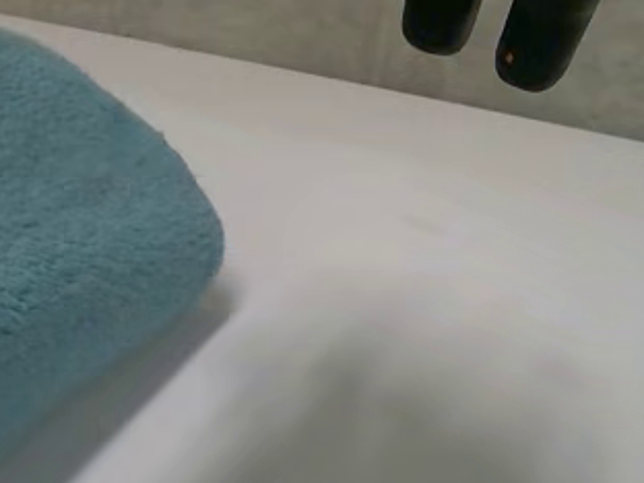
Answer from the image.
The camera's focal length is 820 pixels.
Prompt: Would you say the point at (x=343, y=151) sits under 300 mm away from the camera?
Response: no

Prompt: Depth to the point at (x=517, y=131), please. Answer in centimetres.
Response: around 57.0 cm

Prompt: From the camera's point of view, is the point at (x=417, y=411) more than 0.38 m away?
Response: no

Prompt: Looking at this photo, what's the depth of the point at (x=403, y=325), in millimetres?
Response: around 334 mm

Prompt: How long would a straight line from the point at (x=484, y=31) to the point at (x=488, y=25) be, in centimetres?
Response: around 0.5 cm

